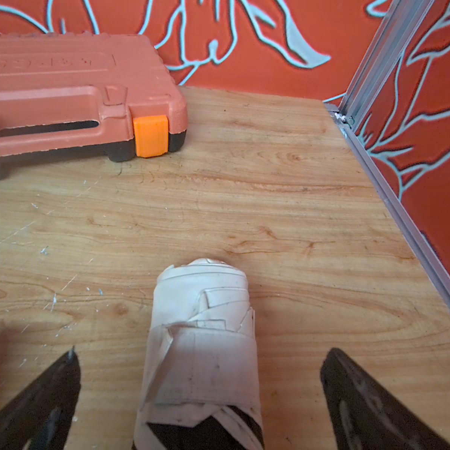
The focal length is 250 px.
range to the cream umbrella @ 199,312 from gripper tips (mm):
40
